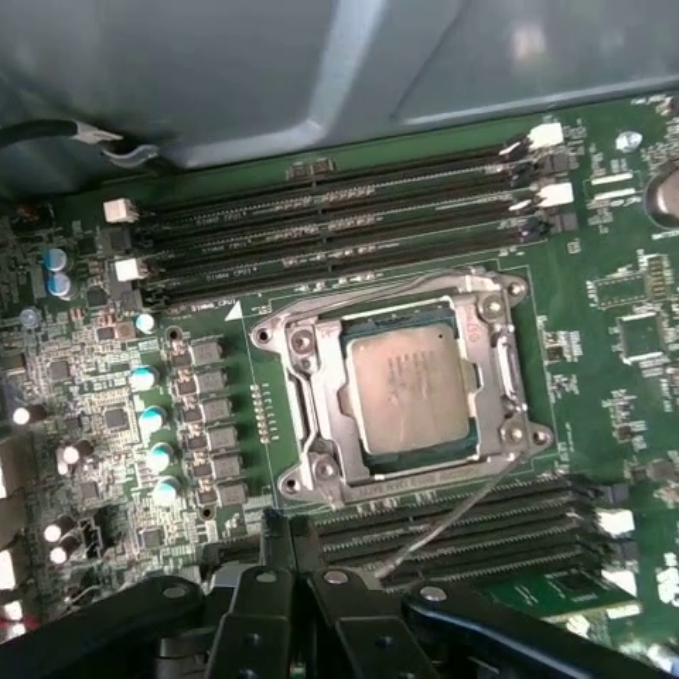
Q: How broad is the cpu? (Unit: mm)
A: 42 millimeters
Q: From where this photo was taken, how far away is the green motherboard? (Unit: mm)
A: 211 millimeters
